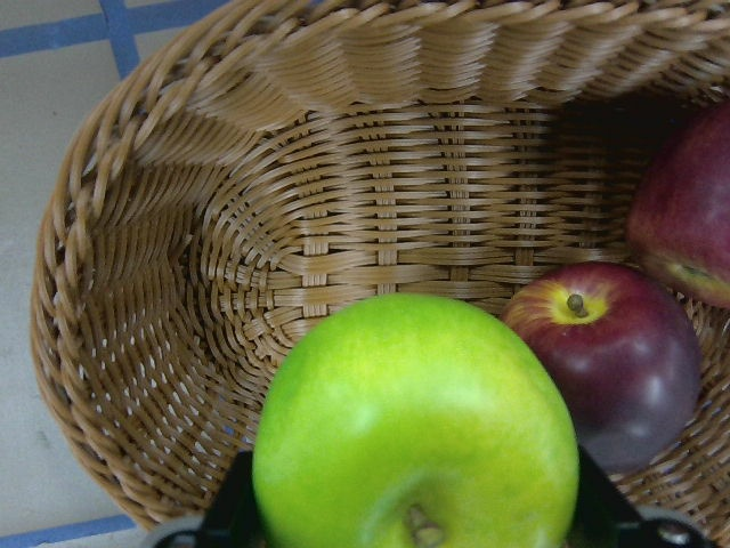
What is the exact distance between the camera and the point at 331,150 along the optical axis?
227mm

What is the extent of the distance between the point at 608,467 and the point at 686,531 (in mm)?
103

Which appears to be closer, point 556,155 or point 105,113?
point 105,113

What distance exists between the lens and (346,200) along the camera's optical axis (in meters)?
0.234

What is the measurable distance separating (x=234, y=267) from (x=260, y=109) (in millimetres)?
73

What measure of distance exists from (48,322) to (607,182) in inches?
9.20

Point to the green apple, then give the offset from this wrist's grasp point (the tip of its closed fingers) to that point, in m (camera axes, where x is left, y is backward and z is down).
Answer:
(415, 428), offset (0.000, 0.032, -0.021)

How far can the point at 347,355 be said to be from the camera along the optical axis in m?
0.136

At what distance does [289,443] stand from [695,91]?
0.690 ft

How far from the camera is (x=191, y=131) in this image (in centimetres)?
18.2

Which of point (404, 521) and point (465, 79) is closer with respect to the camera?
point (404, 521)

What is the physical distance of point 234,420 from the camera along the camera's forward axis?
0.831ft

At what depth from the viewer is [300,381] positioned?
13.9 centimetres

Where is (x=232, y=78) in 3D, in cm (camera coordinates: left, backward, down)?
(4.2, -16.7, -6.2)

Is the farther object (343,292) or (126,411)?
(343,292)

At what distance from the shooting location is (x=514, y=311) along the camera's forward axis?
21.1 centimetres

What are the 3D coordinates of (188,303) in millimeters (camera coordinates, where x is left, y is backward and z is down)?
(80, -240, 12)

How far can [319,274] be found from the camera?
0.793ft
